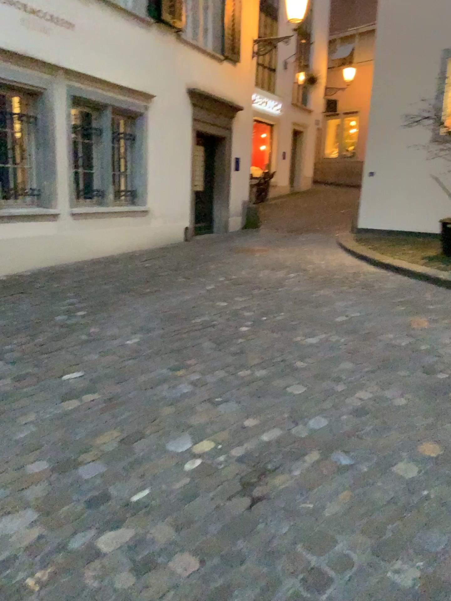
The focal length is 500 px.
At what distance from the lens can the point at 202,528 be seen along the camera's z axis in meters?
1.77

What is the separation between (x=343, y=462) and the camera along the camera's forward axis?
2191 mm

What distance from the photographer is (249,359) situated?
337 centimetres

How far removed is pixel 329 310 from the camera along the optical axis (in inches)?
182

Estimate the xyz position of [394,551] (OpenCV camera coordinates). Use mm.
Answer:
(579, 878, 1694)

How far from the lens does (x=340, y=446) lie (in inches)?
91.4

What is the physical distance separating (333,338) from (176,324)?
1.27 m

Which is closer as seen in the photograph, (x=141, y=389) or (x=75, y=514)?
(x=75, y=514)

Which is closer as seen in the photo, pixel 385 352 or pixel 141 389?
pixel 141 389

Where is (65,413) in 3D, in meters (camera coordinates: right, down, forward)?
(-0.82, 0.61, 2.56)

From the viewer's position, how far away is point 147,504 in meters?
1.88

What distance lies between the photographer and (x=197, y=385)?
295 cm

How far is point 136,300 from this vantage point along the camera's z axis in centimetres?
481

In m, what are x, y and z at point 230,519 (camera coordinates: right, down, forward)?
(0.02, 0.82, 1.82)

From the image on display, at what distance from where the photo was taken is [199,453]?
2.24 meters

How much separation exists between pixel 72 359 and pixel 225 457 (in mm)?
1511

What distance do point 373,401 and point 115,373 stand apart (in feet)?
5.07

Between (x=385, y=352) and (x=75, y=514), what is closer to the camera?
(x=75, y=514)

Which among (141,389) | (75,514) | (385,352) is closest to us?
(75,514)

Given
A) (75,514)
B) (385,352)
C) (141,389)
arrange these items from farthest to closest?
(385,352) > (141,389) > (75,514)

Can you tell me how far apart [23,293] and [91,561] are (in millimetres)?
3792

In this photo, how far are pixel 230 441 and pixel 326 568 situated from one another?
826mm

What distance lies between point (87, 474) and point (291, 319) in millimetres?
2564
